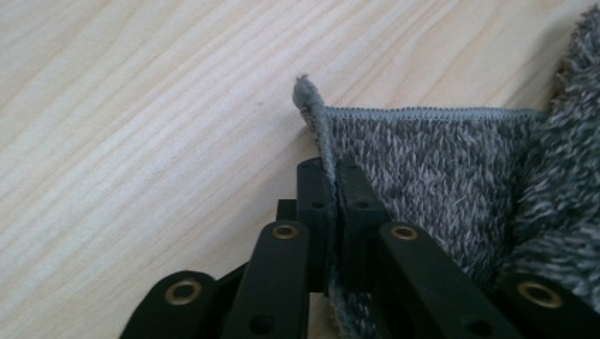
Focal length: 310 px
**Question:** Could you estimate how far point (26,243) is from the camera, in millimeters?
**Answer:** 106 millimeters

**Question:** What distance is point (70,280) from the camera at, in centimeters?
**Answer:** 10.4 centimeters

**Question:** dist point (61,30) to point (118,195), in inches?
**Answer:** 3.0 inches

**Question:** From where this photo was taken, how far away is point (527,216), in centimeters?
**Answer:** 9.5 centimeters

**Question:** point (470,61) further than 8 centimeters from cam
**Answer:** yes

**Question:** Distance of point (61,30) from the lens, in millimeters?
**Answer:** 127 millimeters

